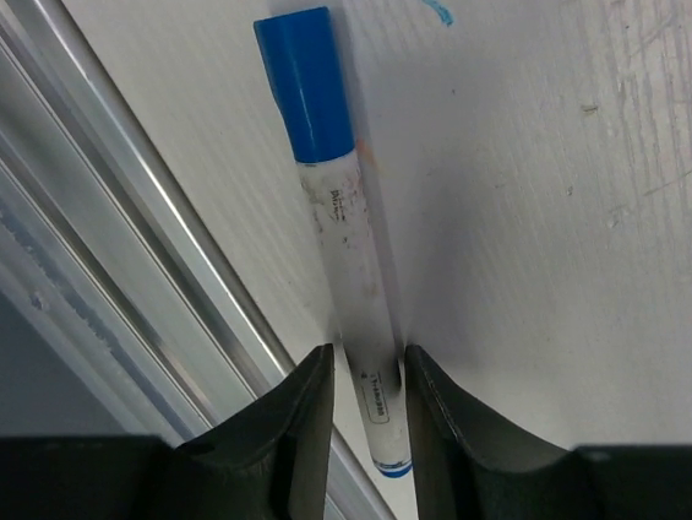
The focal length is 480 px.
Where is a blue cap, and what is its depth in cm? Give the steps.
Location: (295, 41)
Edges: (290, 13), (321, 161)
Size in pixels = sqrt((321 - 290)**2 + (161 - 13)**2) = 151 px
Actual size ~ 3.0 cm
Depth = focal length * actual size / size in pixels = 480 * 3.0 / 151 = 9.5 cm
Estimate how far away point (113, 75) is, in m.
0.13
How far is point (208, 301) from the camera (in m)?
0.16
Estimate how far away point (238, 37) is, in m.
0.11
